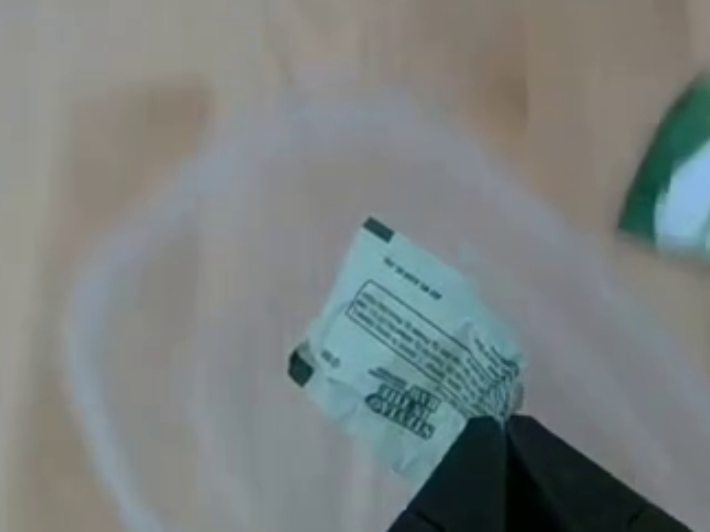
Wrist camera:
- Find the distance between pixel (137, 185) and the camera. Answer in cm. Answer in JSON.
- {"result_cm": 21.5}
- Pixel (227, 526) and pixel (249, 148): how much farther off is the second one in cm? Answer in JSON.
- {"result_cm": 3.8}
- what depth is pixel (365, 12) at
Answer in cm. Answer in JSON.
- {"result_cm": 21.9}
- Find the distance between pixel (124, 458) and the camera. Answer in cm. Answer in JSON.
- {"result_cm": 18.6}
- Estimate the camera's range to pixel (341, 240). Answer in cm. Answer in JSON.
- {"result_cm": 19.4}
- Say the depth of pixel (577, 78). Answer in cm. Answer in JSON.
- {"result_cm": 19.5}
